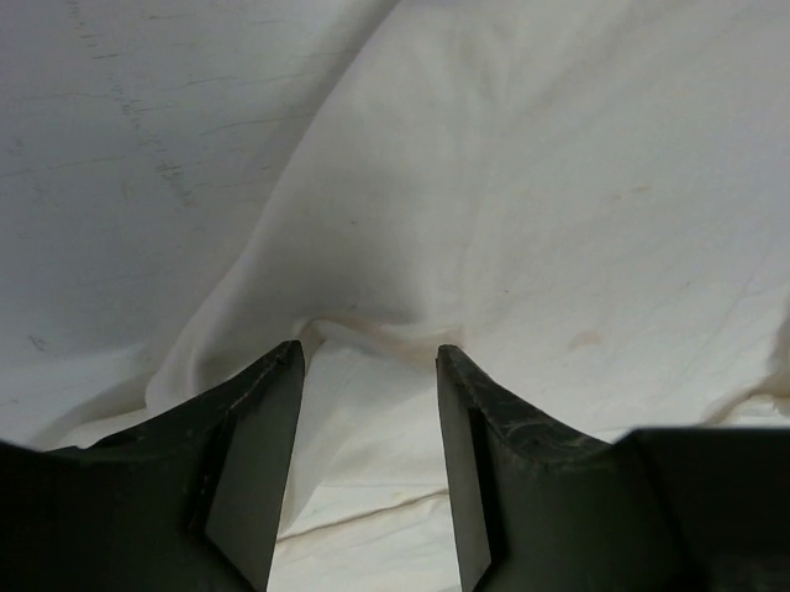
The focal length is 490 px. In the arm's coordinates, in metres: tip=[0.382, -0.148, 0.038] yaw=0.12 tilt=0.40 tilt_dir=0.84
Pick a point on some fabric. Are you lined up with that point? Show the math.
Fabric: at (541, 185)
Where the gripper would land: (356, 327)
Gap right in the image ≈ 0.063 m
Gap up in the image ≈ 0.041 m
Image right, in the arm's axes = (cos(yaw), sin(yaw)) = (cos(0.12), sin(0.12)) = (0.993, 0.120)
Image up, in the arm's axes = (-sin(yaw), cos(yaw)) = (-0.120, 0.993)
Move = gap right × image right + gap up × image up = 0.063 × (0.993, 0.120) + 0.041 × (-0.120, 0.993) = (0.058, 0.048) m
New position = tip + move = (0.382, -0.148) + (0.058, 0.048) = (0.440, -0.100) m
Length of the move = √(0.058² + 0.048²) = 0.075 m
Lined up (within 0.02 m)? 0.075 ≥ 0.02, so no
